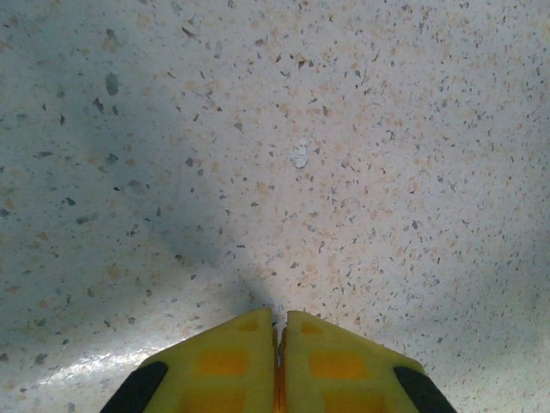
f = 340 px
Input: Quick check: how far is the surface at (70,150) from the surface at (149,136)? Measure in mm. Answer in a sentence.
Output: From the surface at (70,150) to the surface at (149,136) it is 21 millimetres.
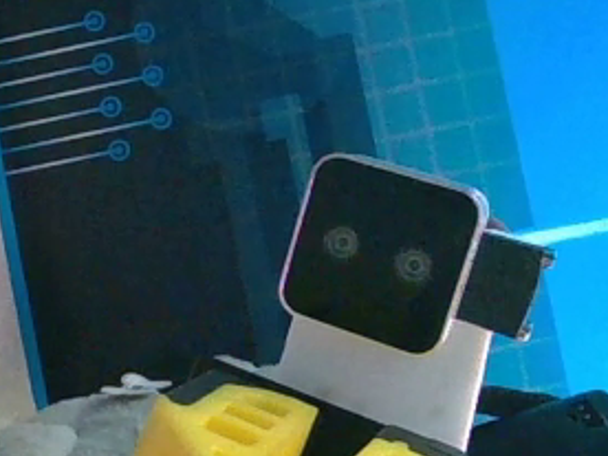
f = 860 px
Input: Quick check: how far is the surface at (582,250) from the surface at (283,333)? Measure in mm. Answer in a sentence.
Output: From the surface at (582,250) to the surface at (283,333) it is 248 millimetres.
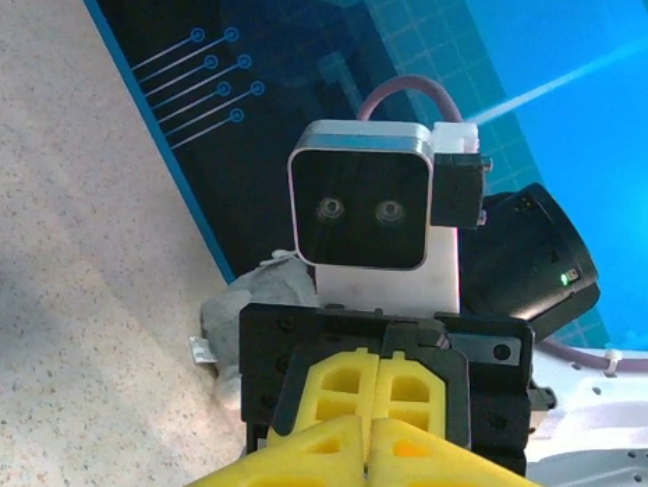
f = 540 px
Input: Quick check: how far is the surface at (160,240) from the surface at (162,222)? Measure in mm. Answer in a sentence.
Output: From the surface at (160,240) to the surface at (162,222) it is 31 millimetres.
